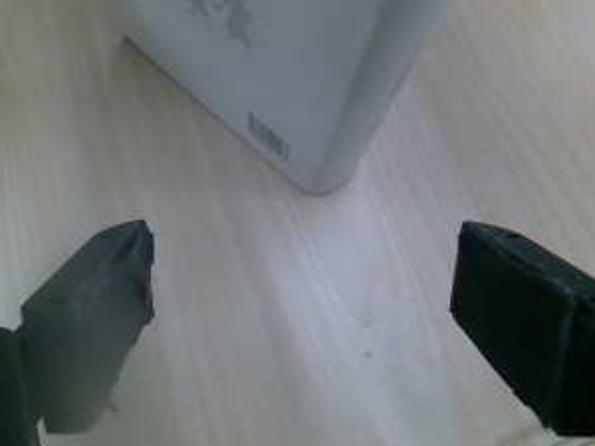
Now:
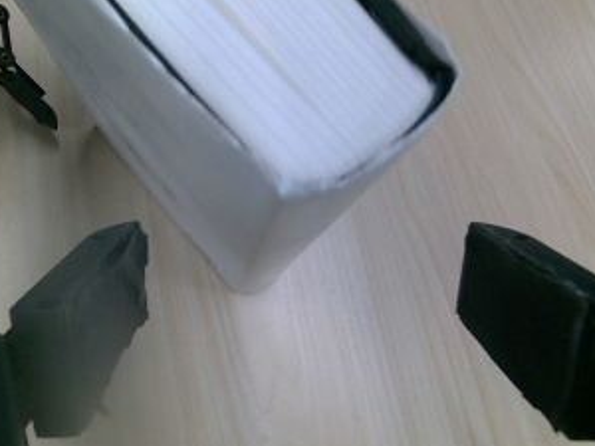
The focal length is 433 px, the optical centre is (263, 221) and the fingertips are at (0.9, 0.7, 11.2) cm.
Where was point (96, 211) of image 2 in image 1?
[136, 126]
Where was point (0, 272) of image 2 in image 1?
[39, 200]
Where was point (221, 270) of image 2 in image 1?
[286, 171]
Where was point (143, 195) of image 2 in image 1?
[187, 104]
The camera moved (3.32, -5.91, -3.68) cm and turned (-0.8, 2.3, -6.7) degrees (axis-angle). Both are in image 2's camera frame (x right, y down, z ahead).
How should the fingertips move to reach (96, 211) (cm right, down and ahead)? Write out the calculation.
In image 1: (136, 126)
Lens distortion: small
Corrected for the turn = (136, 126) rotated by (0.8, -2.3, 6.7) degrees = (129, 103)
Disparity in y = 103 − 211 = -108 px
Pixels from centre = 103 − 221 = -118 px
Depth = (focal length × move down − pixels from centre × move ahead) ÷ disparity = (433 × (-5.91) − (-118) × (-3.68)) ÷ (-108) = (-2559.03 − 434.24) ÷ (-108) = -2993.27 ÷ (-108) = 27.7 cm
Right of the camera = (x − centre x) × depth ÷ focal length = (96 − 263) × 27.7 ÷ 433 = -10.7 cm
Down from the camera = (y − centre y) × depth ÷ focal length = (211 − 221) × 27.7 ÷ 433 = -0.6 cm
Offset = (right, down, depth) − fingertips = (-10.7, -0.6, 27.7) − (0.9, 0.7, 11.2) = (-11.6, -1.3, 16.5) cm
Between the fingers? no
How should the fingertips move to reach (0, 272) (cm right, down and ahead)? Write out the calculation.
In image 1: (39, 200)
Lens distortion: small
Corrected for the turn = (39, 200) rotated by (0.8, -2.3, 6.7) degrees = (21, 166)
Disparity in y = 166 − 272 = -106 px
Pixels from centre = 166 − 221 = -55 px
Depth = (focal length × move down − pixels from centre × move ahead) ÷ disparity = (433 × (-5.91) − (-55) × (-3.68)) ÷ (-106) = (-2559.03 − 202.4) ÷ (-106) = -2761.43 ÷ (-106) = 26.1 cm
Right of the camera = (x − centre x) × depth ÷ focal length = (0 − 263) × 26.1 ÷ 433 = -15.9 cm
Down from the camera = (y − centre y) × depth ÷ focal length = (272 − 221) × 26.1 ÷ 433 = 3.1 cm
Offset = (right, down, depth) − fingertips = (-15.9, 3.1, 26.1) − (0.9, 0.7, 11.2) = (-16.8, 2.4, 14.9) cm
Between the fingers? no
